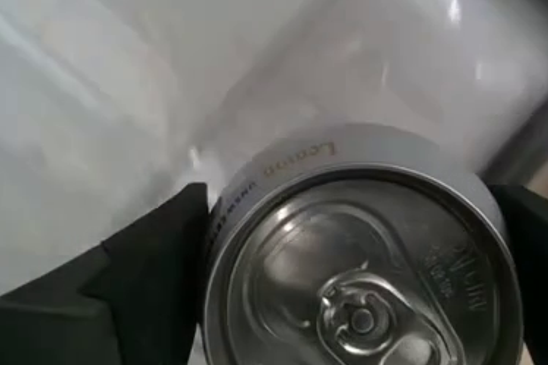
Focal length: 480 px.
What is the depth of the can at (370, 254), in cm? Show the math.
Real size ≈ 5.3 cm
Edges: (207, 254), (509, 254)
Size in the image = 509 − 207 = 302 px
Depth = focal length × real size ÷ size in the image = 480 × 5.3 ÷ 302 = 8.4 cm
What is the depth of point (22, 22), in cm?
27.8
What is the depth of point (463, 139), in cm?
33.5
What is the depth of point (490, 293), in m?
0.087
